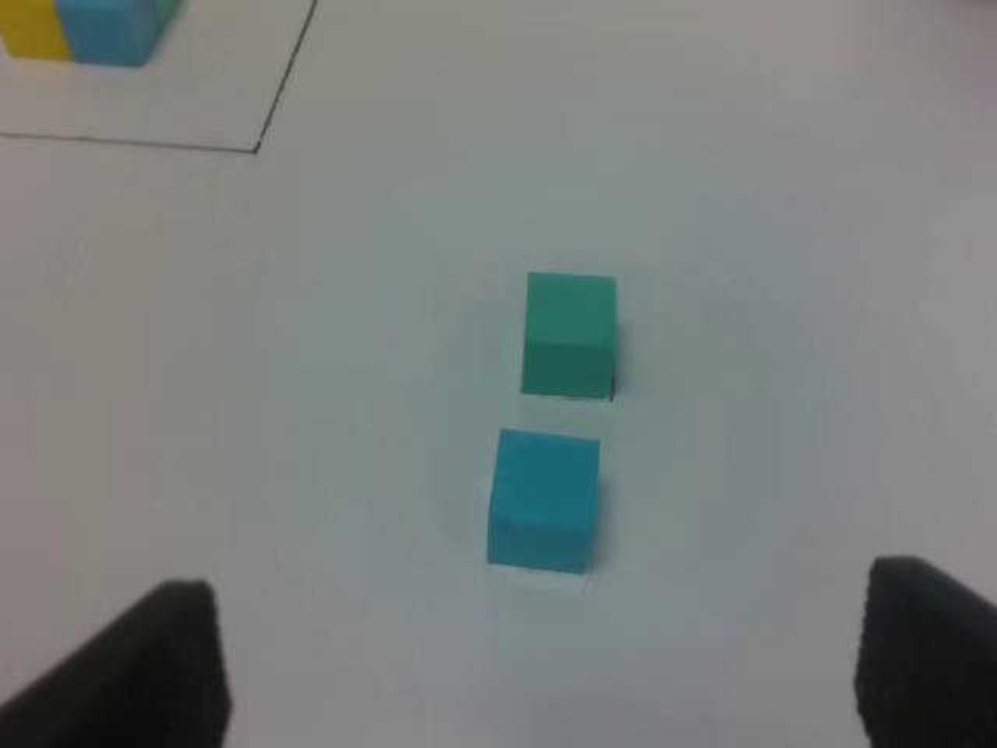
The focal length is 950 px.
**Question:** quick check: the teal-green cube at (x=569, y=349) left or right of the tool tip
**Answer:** It's right for the teal-green cube at (x=569, y=349).

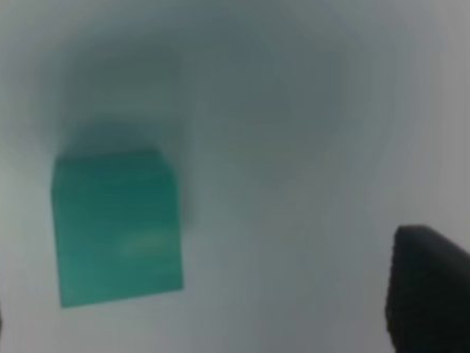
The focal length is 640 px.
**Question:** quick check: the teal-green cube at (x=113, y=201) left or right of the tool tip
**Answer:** It's left for the teal-green cube at (x=113, y=201).

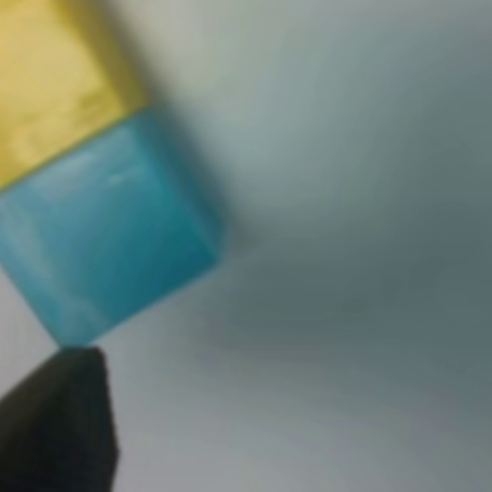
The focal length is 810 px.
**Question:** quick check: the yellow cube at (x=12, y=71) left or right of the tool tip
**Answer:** It's left for the yellow cube at (x=12, y=71).

